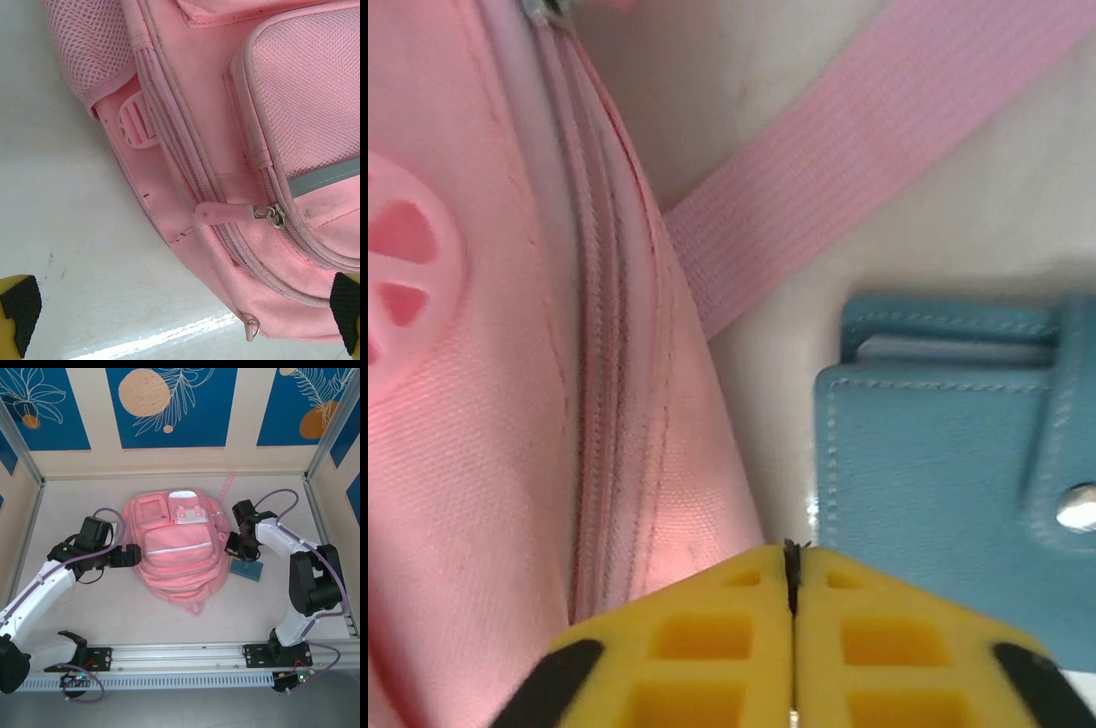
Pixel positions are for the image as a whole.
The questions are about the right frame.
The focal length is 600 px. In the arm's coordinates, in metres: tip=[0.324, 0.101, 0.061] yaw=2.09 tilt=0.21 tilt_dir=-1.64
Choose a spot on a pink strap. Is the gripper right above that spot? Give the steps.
Pink strap: at (882, 137)
Going straight down, the gripper lands at: (824, 470)
Error right in the picture ≈ 0.009 m
Error up in the picture ≈ 0.065 m
Picture right, in the arm's axes = (cos(yaw), sin(yaw)) = (cos(2.09), sin(2.09)) = (-0.496, 0.868)
Picture up, in the arm's axes = (-sin(yaw), cos(yaw)) = (-0.868, -0.496)
Move = error right × picture right + error up × picture up = 0.009 × (-0.496, 0.868) + 0.065 × (-0.868, -0.496) = (-0.061, -0.024) m
New position = tip + move = (0.324, 0.101) + (-0.061, -0.024) = (0.263, 0.077) m
Distance to move = √((-0.061)² + (-0.024)²) = 0.066 m
Lined up (within 0.02 m)? 0.066 ≥ 0.02, so no
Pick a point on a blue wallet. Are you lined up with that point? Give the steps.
Blue wallet: at (1034, 501)
Going straight down, the gripper lands at: (824, 470)
Error right in the picture ≈ 0.042 m
Error up in the picture ≈ -0.002 m
Picture right, in the arm's axes = (cos(yaw), sin(yaw)) = (cos(2.09), sin(2.09)) = (-0.496, 0.868)
Picture up, in the arm's axes = (-sin(yaw), cos(yaw)) = (-0.868, -0.496)
Move = error right × picture right + error up × picture up = 0.042 × (-0.496, 0.868) + (-0.002) × (-0.868, -0.496) = (-0.019, 0.037) m
New position = tip + move = (0.324, 0.101) + (-0.019, 0.037) = (0.305, 0.138) m
Distance to move = √((-0.019)² + 0.037²) = 0.042 m
Lined up (within 0.02 m)? 0.042 ≥ 0.02, so no
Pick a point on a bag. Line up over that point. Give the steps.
Bag: at (458, 380)
Going straight down, the gripper lands at: (824, 470)
Error right in the picture ≈ -0.043 m
Error up in the picture ≈ 0.035 m
Picture right, in the arm's axes = (cos(yaw), sin(yaw)) = (cos(2.09), sin(2.09)) = (-0.496, 0.868)
Picture up, in the arm's axes = (-sin(yaw), cos(yaw)) = (-0.868, -0.496)
Move = error right × picture right + error up × picture up = -0.043 × (-0.496, 0.868) + 0.035 × (-0.868, -0.496) = (-0.009, -0.055) m
New position = tip + move = (0.324, 0.101) + (-0.009, -0.055) = (0.315, 0.046) m
Distance to move = √((-0.009)² + (-0.055)²) = 0.056 m
Lined up to begin with (within 0.02 m)? 0.056 ≥ 0.02, so no
